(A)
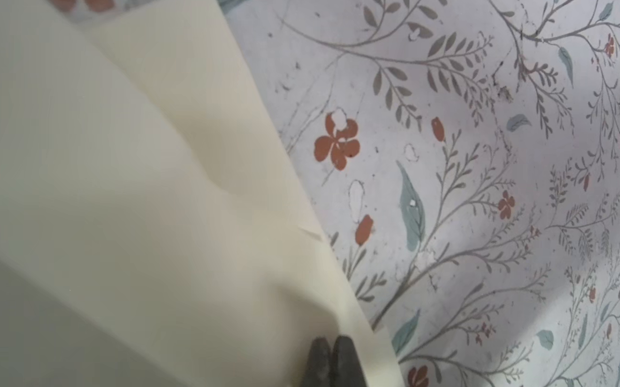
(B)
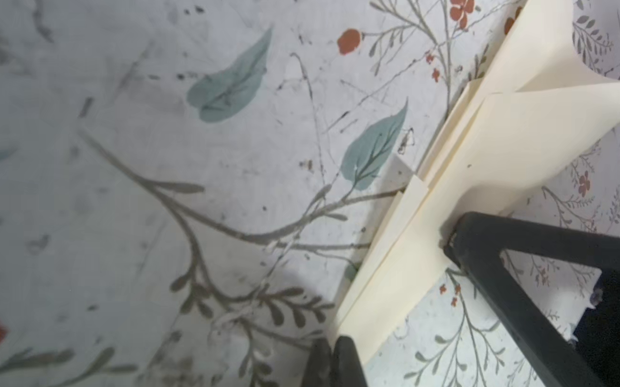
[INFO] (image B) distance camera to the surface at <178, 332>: 8 cm
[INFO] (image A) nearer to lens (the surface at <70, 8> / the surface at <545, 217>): The surface at <70, 8>
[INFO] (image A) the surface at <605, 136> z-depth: 21 cm
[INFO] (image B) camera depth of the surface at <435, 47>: 10 cm
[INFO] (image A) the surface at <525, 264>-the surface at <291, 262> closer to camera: The surface at <291, 262>
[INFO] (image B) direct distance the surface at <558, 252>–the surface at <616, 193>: 16 cm
